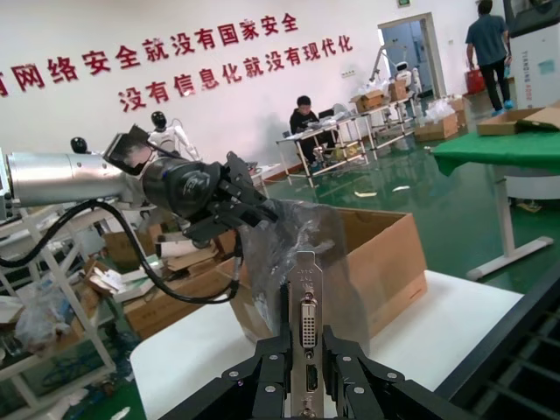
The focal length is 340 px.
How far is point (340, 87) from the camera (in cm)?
572.2
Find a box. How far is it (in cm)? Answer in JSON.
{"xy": [432, 131], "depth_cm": 461.4}
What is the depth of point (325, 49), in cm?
552.7
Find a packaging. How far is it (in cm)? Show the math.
Location: (368, 101)
Endpoints: (355, 105), (382, 97)
Span in the image = √((382 - 355)² + (105 - 97)²) = 28 px
True span ≈ 38.4 cm
Depth = focal length × true span / span in the image = 340 × 38.4 / 28 = 466.3 cm
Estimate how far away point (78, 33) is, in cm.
418.9
